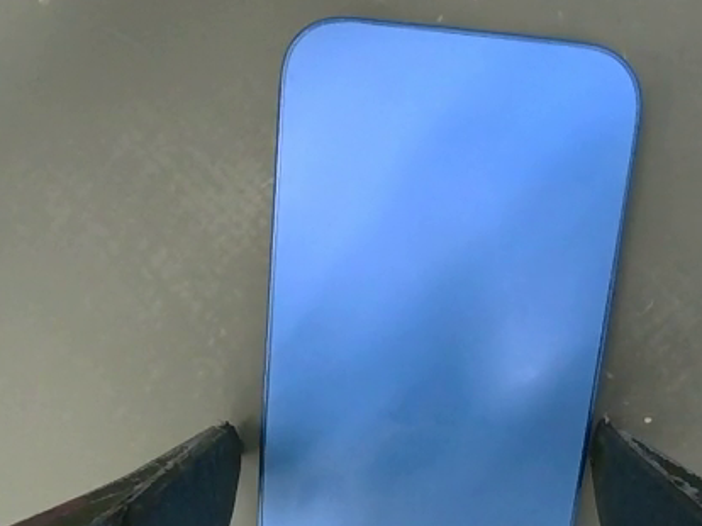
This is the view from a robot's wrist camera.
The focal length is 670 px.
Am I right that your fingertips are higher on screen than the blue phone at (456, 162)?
No.
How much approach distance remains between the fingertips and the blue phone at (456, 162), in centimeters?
3.3 centimeters.
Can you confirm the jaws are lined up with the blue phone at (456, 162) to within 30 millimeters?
No.
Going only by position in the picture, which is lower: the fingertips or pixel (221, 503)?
Pixel (221, 503).
